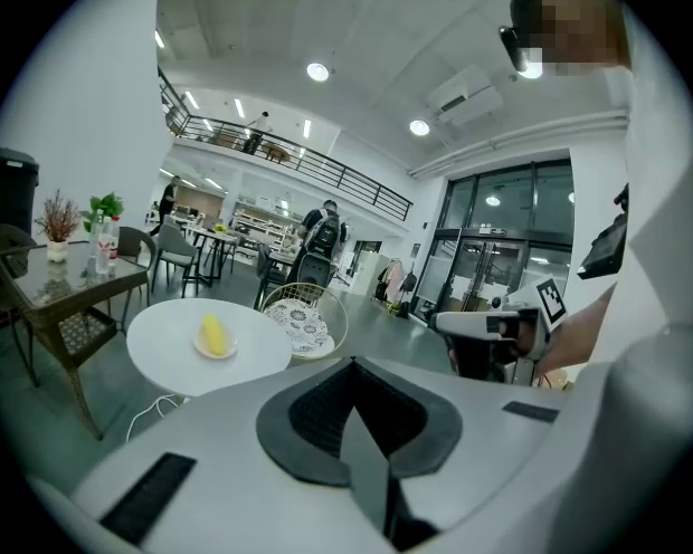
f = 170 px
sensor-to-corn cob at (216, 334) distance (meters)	0.38
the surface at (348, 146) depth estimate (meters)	4.59
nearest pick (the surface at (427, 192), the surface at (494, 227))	surface at (494, 227)
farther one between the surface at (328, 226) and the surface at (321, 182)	surface at (321, 182)
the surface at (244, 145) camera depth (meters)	3.61
